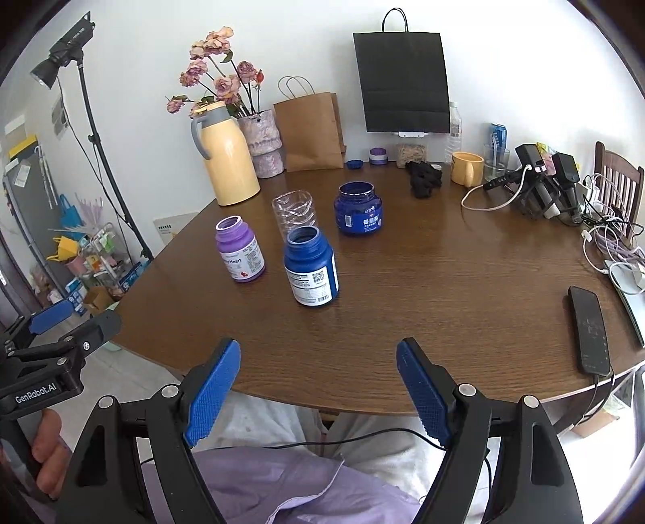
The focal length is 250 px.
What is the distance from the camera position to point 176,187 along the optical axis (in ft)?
3.473

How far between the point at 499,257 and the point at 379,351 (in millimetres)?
275

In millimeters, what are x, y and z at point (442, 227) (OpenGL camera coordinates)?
(236, 89, -431)

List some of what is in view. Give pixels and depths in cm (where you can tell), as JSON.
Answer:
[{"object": "phone", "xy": [589, 329]}, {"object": "mug", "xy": [467, 167], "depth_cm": 50.8}, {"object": "clear ribbed plastic cup", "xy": [294, 214]}, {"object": "tall blue bottle", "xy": [311, 268], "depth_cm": 29.1}, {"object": "squat blue jar", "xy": [358, 210], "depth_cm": 40.7}]

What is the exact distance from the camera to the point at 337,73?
61.1 cm

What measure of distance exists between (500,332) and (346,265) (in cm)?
25.3

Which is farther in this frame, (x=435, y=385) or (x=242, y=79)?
(x=242, y=79)

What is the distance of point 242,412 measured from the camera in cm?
34.7

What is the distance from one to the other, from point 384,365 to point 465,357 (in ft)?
0.317

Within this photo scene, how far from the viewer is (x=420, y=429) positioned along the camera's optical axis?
0.919 ft

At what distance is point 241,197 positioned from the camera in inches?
26.76

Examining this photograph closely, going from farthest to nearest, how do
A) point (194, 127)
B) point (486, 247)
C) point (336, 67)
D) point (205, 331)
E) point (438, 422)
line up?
1. point (336, 67)
2. point (194, 127)
3. point (486, 247)
4. point (205, 331)
5. point (438, 422)

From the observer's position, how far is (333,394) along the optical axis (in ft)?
0.785

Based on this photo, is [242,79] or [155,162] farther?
[155,162]

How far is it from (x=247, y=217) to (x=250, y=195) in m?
0.138

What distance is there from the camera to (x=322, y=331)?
304mm

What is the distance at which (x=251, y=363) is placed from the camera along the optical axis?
283mm

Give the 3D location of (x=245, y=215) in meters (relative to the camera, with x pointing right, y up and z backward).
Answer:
(-0.194, 0.152, -0.614)
